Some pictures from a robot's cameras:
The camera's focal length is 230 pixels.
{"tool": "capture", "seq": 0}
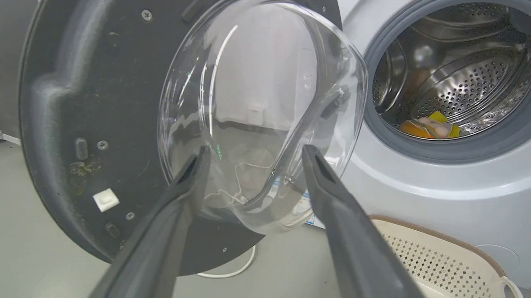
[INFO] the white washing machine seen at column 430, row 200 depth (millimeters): 532
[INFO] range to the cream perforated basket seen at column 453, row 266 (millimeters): 543
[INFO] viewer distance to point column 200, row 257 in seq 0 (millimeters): 282
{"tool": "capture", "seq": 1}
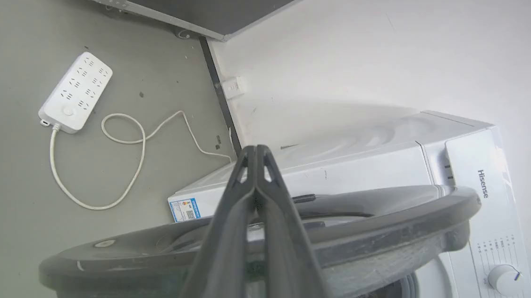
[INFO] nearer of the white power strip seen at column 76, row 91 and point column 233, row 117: white power strip seen at column 76, row 91
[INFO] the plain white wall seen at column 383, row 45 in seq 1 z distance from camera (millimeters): 939
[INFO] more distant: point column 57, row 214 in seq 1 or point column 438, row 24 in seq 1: point column 438, row 24 in seq 1
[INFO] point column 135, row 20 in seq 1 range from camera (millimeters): 815
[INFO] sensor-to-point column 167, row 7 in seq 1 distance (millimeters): 667
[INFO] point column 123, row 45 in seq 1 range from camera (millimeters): 748
